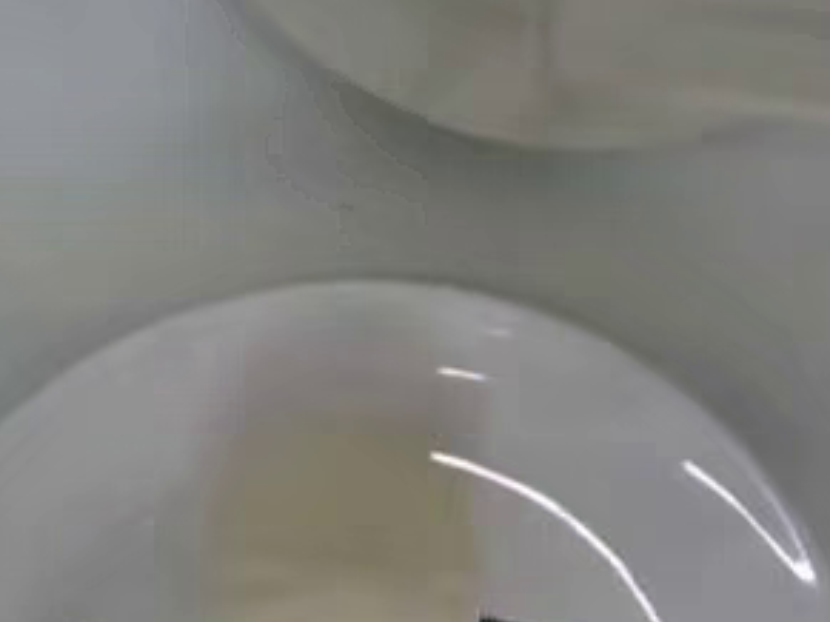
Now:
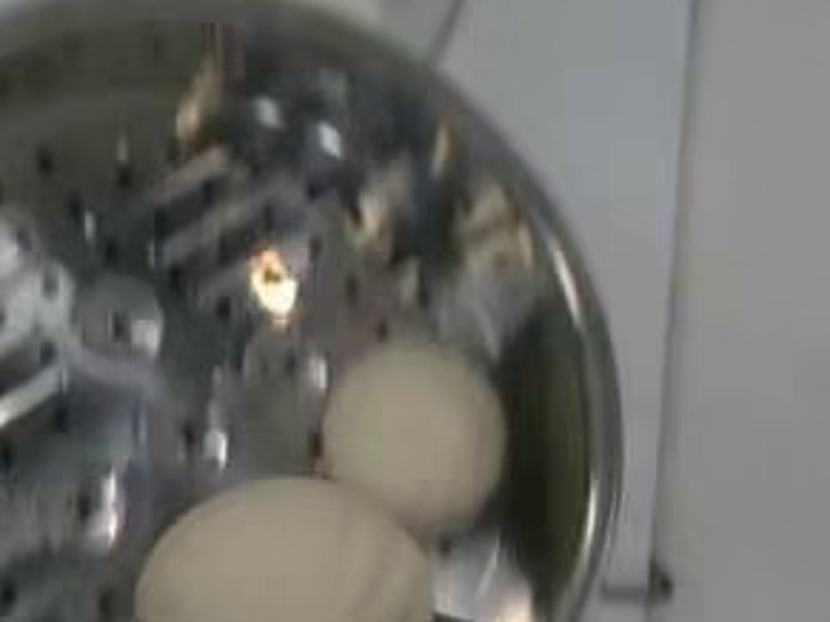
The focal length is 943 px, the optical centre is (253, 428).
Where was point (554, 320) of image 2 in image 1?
out of view
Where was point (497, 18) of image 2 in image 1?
out of view
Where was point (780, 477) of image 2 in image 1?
out of view
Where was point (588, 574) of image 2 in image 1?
out of view
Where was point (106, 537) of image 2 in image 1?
out of view
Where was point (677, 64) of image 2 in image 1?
out of view
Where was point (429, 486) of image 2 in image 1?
out of view
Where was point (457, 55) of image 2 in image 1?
out of view
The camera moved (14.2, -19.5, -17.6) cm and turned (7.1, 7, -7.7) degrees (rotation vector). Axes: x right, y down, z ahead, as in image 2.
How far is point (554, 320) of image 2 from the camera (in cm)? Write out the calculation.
Match in image 1: out of view, so can't triangulate
Estimated depth ≈ 36.0 cm
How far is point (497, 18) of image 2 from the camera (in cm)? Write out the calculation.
Match in image 1: out of view, so can't triangulate
Estimated depth ≈ 61.9 cm
